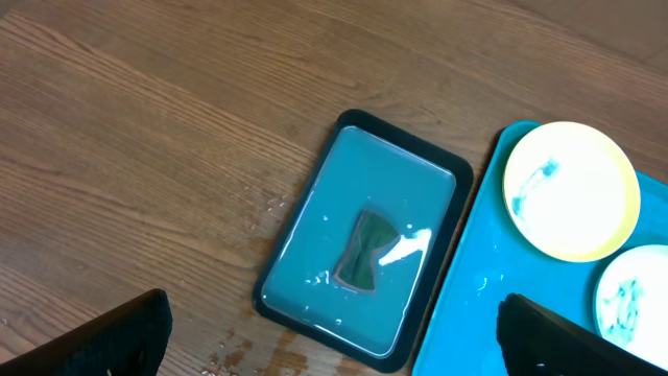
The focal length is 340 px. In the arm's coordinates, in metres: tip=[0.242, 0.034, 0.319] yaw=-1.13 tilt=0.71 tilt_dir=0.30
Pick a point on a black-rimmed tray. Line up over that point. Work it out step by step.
Black-rimmed tray: at (313, 261)
Where the gripper would land: (301, 281)
Offset right in the image ≈ 0.014 m
Offset up in the image ≈ 0.023 m
Image right, in the arm's axes = (cos(yaw), sin(yaw)) = (cos(-1.13), sin(-1.13)) = (0.427, -0.904)
Image up, in the arm's axes = (-sin(yaw), cos(yaw)) = (0.904, 0.427)
Move = offset right * image right + offset up * image up = 0.014 * (0.427, -0.904) + 0.023 * (0.904, 0.427) = (0.027, -0.003) m
Target = tip + move = (0.242, 0.034) + (0.027, -0.003) = (0.269, 0.031) m
Distance to move = sqrt(0.027^2 + (-0.003)^2) = 0.027 m
Already lined up (within 0.02 m)? 0.027 >= 0.02, so no
